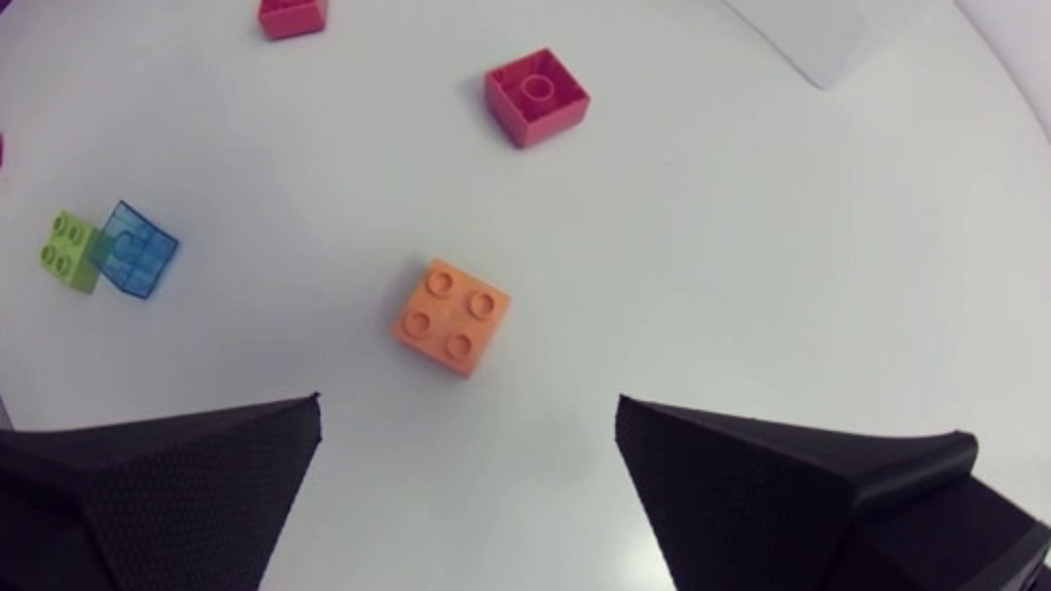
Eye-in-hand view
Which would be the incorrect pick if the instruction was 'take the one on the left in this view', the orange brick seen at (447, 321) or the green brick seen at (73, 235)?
The orange brick
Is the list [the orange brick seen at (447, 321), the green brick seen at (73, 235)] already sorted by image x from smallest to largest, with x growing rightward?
No
